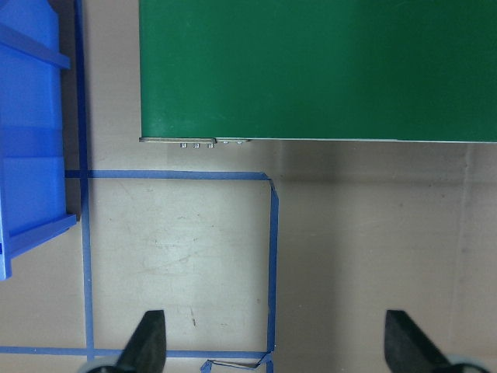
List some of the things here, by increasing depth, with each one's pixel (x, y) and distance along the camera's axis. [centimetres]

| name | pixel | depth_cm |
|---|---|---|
| green board | [409, 70] | 36.9 |
| blue plastic bin | [33, 203] | 37.8 |

